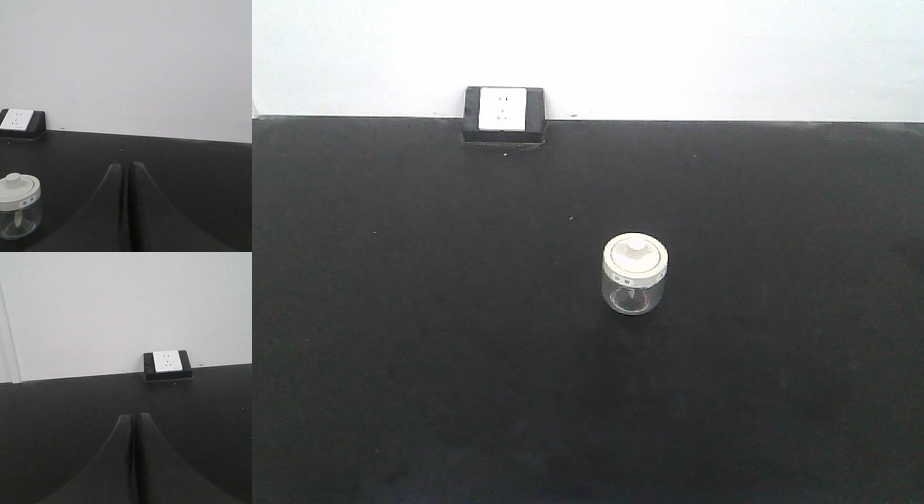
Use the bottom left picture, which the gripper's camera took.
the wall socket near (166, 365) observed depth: 82.5cm.
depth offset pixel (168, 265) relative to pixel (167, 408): 14.0cm.
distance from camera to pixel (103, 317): 82.5cm.
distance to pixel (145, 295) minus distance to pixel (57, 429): 22.8cm.
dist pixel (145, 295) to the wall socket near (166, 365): 22.8cm.
